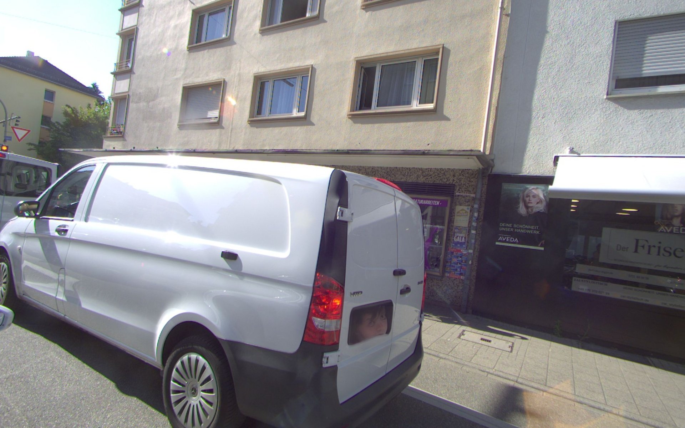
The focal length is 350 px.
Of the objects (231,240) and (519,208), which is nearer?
(231,240)

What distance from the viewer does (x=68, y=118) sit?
35.0 metres

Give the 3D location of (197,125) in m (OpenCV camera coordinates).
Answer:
(-5.13, -3.31, 12.35)

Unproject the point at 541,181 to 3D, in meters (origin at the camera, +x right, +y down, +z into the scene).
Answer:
(3.75, -0.76, 6.68)

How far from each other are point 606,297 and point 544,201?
188 centimetres

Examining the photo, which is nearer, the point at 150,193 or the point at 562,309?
the point at 150,193

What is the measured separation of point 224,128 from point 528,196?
928cm

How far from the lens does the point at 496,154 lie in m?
7.16

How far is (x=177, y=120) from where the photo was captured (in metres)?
13.0

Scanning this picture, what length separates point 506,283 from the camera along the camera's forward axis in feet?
22.5

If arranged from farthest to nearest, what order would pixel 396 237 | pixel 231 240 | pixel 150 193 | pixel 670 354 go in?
pixel 670 354, pixel 150 193, pixel 396 237, pixel 231 240

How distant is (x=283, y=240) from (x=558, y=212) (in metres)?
6.14

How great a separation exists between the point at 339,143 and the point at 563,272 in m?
5.71

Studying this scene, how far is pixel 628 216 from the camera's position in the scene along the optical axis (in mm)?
12715

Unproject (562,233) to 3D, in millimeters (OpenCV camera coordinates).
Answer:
(3995, 172, 6446)

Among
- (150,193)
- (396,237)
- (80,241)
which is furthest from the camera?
(80,241)

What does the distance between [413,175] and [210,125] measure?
24.9 feet

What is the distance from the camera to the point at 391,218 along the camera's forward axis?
8.31ft

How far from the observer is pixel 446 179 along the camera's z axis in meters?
7.66

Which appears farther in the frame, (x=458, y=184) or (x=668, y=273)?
(x=458, y=184)

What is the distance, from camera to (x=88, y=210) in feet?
10.7

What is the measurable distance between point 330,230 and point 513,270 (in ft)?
19.6

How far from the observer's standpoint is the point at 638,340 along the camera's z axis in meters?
5.77
